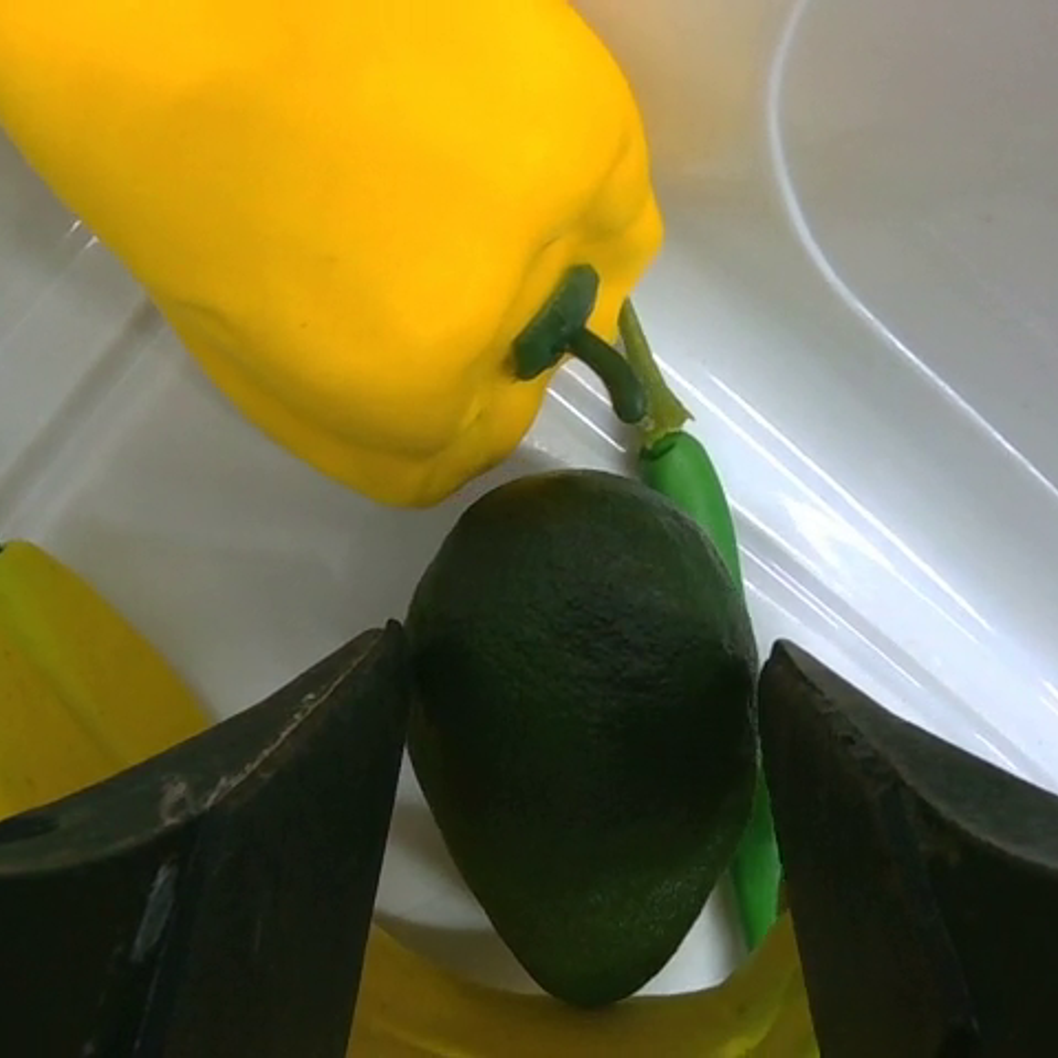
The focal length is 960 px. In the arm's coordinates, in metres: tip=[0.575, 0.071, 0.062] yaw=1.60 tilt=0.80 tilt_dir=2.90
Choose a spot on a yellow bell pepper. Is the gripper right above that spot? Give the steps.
Yellow bell pepper: at (351, 166)
Spot straight below the gripper: (578, 658)
Offset right in the image ≈ -0.033 m
Offset up in the image ≈ 0.067 m
Image right, in the arm's axes = (cos(yaw), sin(yaw)) = (cos(1.60), sin(1.60)) = (-0.029, 1.000)
Image up, in the arm's axes = (-sin(yaw), cos(yaw)) = (-1.000, -0.029)
Move = offset right · image right + offset up · image up = -0.033 · (-0.029, 1.000) + 0.067 · (-1.000, -0.029) = (-0.066, -0.035) m
New position = tip + move = (0.575, 0.071) + (-0.066, -0.035) = (0.509, 0.036) m
Length of the move = √((-0.066)² + (-0.035)²) = 0.075 m
Lined up (within 0.02 m)? 0.075 ≥ 0.02, so no
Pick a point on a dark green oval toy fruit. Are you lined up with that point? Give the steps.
Dark green oval toy fruit: at (578, 629)
Spot straight below the gripper: (578, 658)
Offset right in the image ≈ -0.004 m
Offset up in the image ≈ 0.008 m
Image right, in the arm's axes = (cos(yaw), sin(yaw)) = (cos(1.60), sin(1.60)) = (-0.029, 1.000)
Image up, in the arm's axes = (-sin(yaw), cos(yaw)) = (-1.000, -0.029)
Move = offset right · image right + offset up · image up = -0.004 · (-0.029, 1.000) + 0.008 · (-1.000, -0.029) = (-0.008, -0.004) m
New position = tip + move = (0.575, 0.071) + (-0.008, -0.004) = (0.567, 0.067) m
Length of the move = √((-0.008)² + (-0.004)²) = 0.009 m
Lined up (within 0.02 m)? 0.009 < 0.02, so yes
